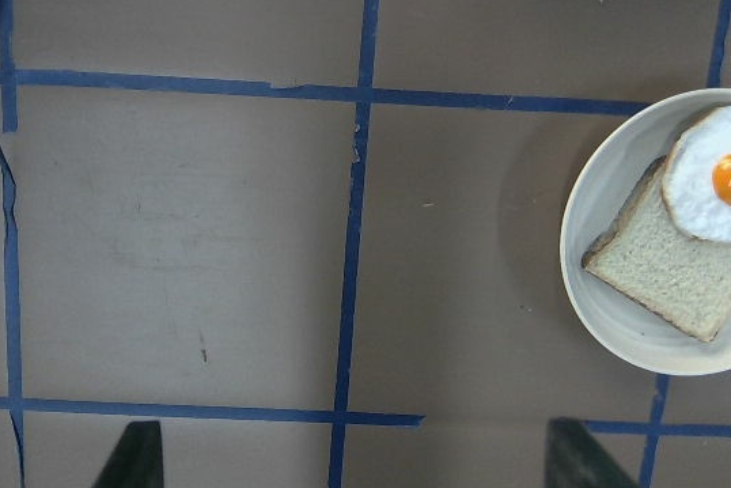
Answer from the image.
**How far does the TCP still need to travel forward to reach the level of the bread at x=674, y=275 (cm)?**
28.0 cm

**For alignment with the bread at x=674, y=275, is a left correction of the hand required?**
no

